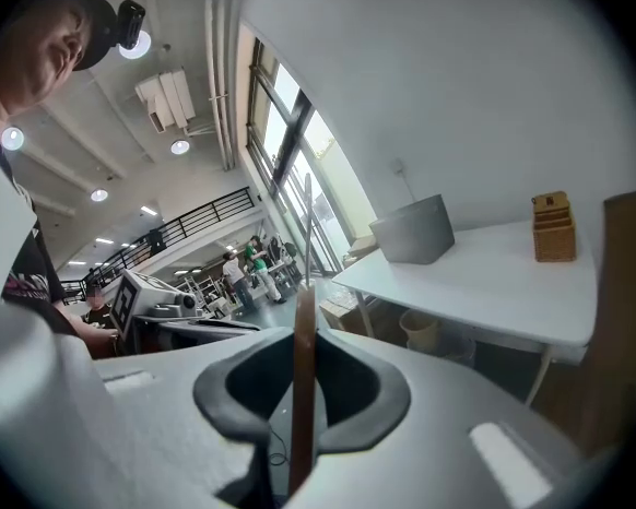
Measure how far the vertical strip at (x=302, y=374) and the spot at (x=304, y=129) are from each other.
Estimated: 110.2 in.

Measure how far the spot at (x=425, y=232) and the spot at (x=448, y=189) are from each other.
Estimated: 20.7 in.

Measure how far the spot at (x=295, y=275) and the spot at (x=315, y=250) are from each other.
Estimated: 46.5 in.

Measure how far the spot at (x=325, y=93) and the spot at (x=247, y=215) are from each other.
Estimated: 177.3 in.

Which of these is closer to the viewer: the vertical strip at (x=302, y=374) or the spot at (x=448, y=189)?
The vertical strip at (x=302, y=374), it seems.

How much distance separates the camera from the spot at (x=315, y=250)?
Depth: 155.9 in.

